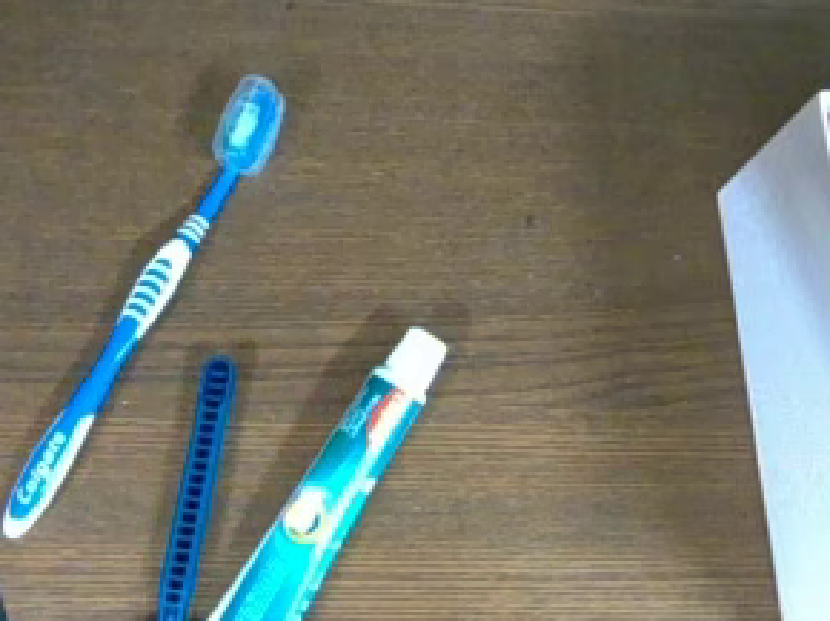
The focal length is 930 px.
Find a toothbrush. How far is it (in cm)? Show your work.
Location: (259, 107)
Edge pixels: (18, 536), (273, 85)
Size in pixels = sqrt((273 - 18)^2 + (536 - 85)^2) = 518 px
Physical size: about 18.4 cm
Distance = focal length * physical size / size in pixels = 930 * 18.4 / 518 = 33.0 cm
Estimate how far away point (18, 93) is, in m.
0.37
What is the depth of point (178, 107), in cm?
37.6
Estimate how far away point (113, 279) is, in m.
0.35
